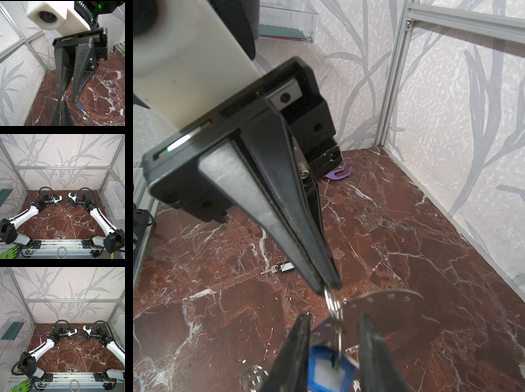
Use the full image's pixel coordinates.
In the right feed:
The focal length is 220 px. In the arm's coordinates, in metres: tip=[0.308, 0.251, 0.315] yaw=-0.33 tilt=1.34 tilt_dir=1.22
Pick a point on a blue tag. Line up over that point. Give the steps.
Blue tag: at (328, 370)
Spot straight below the gripper: (328, 330)
Gap right in the image ~ 0.001 m
Gap up in the image ~ -0.012 m
Image right, in the arm's axes = (cos(yaw), sin(yaw)) = (cos(-0.33), sin(-0.33)) = (0.946, -0.324)
Image up, in the arm's axes = (-sin(yaw), cos(yaw)) = (0.324, 0.946)
Move = gap right * image right + gap up * image up = 0.001 * (0.946, -0.324) + (-0.012) * (0.324, 0.946) = (-0.003, -0.012) m
Target = tip + move = (0.308, 0.251) + (-0.003, -0.012) = (0.305, 0.239) m
Distance to move = sqrt((-0.003)**2 + (-0.012)**2) = 0.012 m
Lined up before the move (within 0.02 m)? 0.012 < 0.02, so yes
